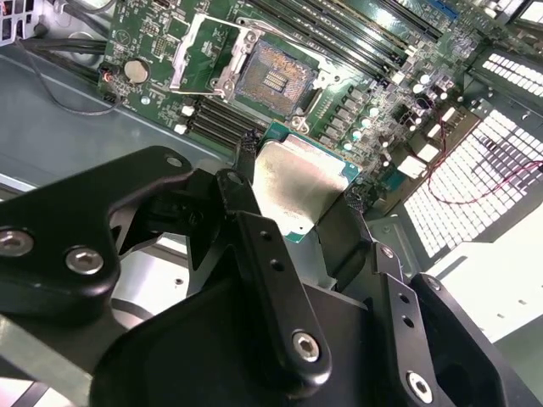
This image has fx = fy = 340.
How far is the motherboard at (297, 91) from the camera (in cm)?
31.2
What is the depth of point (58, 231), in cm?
6.6
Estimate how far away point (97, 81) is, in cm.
31.9
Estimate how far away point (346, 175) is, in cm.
14.9
